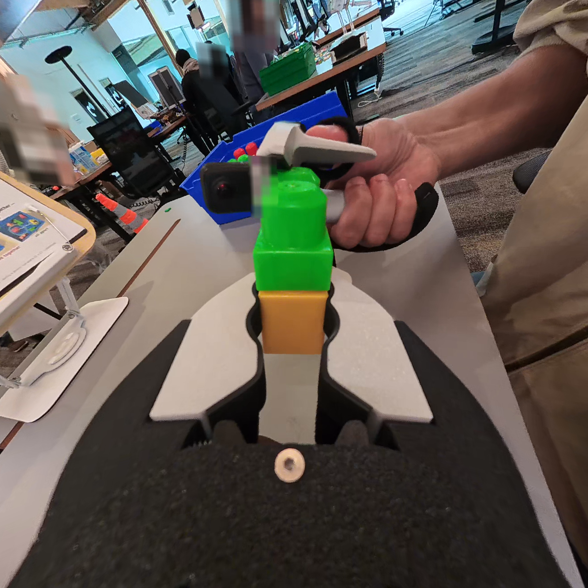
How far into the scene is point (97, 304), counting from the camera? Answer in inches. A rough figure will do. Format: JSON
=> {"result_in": 20}
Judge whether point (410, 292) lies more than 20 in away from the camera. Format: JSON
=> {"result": false}
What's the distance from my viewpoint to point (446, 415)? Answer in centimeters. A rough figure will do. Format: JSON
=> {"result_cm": 6}
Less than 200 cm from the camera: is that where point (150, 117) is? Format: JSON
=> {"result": false}
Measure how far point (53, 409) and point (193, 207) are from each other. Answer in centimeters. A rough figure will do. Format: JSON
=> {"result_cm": 53}
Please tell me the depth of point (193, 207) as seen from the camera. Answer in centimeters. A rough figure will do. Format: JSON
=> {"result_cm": 68}
